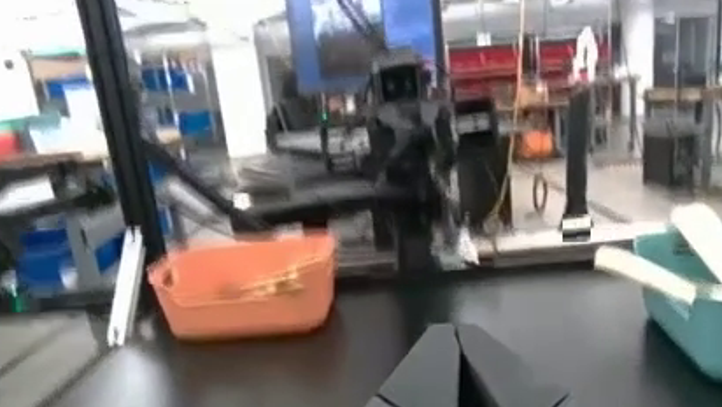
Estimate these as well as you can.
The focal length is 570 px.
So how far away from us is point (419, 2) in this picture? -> 1.21m
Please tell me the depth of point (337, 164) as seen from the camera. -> 0.62m
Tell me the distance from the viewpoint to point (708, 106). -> 3.79m
